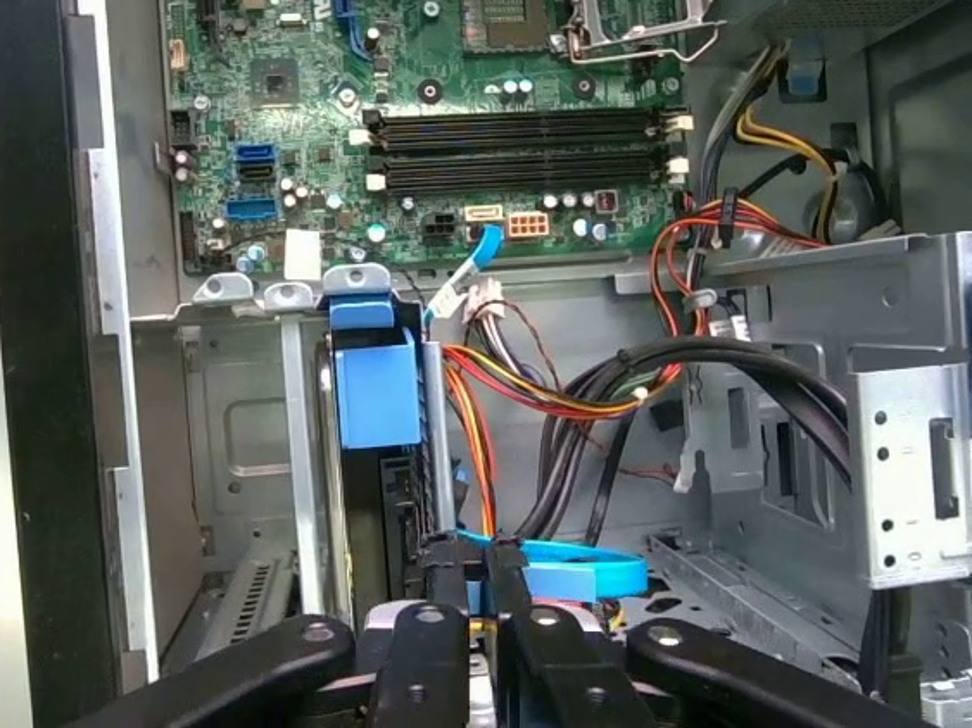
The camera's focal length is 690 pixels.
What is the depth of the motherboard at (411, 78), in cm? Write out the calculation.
Physical span: about 24.5 cm
Edge pixels: (170, 89), (681, 67)
Span in the image = sqrt((681 - 170)^2 + (89 - 67)^2) = 511 px
Depth = focal length * physical span / span in the image = 690 * 24.5 / 511 = 33.1 cm
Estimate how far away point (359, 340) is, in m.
0.182
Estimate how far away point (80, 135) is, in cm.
16.0
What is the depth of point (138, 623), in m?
0.163
